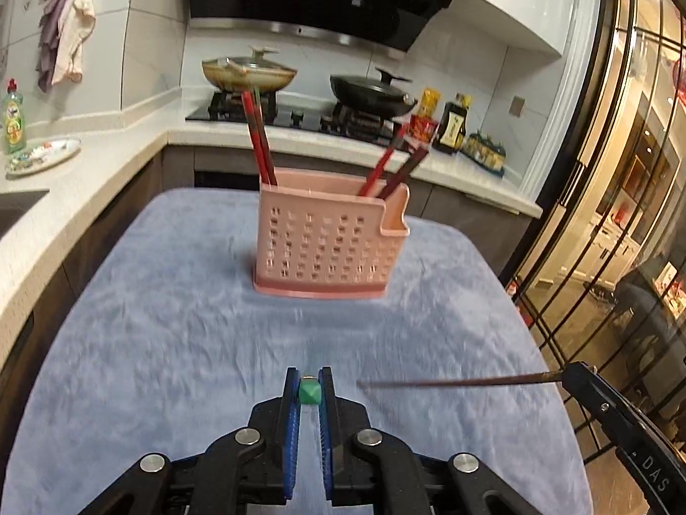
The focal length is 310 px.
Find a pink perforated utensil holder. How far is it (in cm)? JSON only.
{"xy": [326, 241], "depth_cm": 35.3}
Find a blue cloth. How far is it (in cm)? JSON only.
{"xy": [163, 358], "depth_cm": 29.9}
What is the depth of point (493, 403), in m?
0.321
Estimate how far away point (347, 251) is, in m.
0.366
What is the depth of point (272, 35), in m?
0.929
